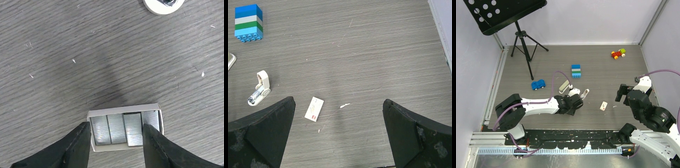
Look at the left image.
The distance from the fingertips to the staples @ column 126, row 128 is 0.8 centimetres.
